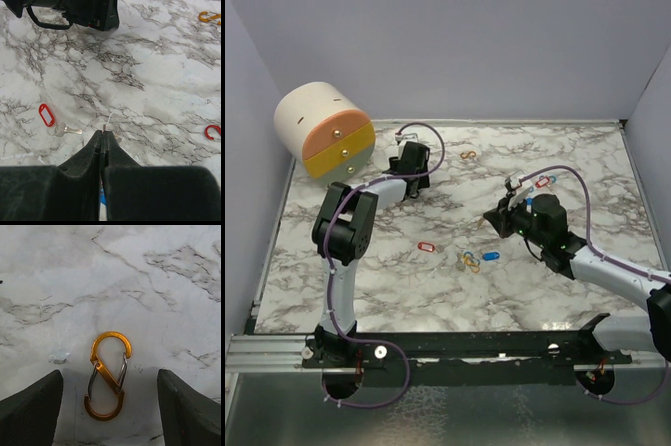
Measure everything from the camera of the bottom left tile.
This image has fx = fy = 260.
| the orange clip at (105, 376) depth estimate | 15.2 cm |
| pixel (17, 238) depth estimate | 15.7 cm |
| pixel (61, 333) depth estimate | 15.5 cm |
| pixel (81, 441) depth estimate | 15.3 cm |
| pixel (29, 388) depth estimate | 11.3 cm |
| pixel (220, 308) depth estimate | 15.3 cm |
